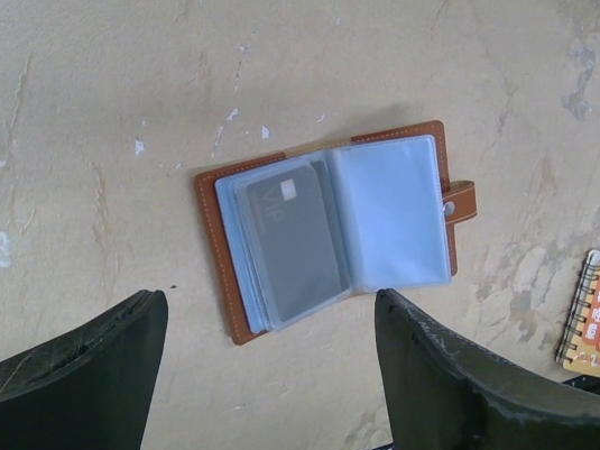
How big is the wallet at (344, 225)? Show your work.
Actual span ≈ 16.2 cm
Edges: (214, 259), (474, 193)
Span in pixels = √((474 - 214)² + (259 - 193)²) = 268 px
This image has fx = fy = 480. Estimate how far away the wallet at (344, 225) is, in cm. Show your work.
Distance = focal length · actual span / span in pixels = 480 · 16.2 / 268 = 29.0 cm
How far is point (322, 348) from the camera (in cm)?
31.9
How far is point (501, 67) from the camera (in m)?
0.346
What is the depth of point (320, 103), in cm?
29.0
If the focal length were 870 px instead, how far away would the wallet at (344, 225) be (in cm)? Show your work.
Distance = focal length · actual span / span in pixels = 870 · 16.2 / 268 = 52.6 cm
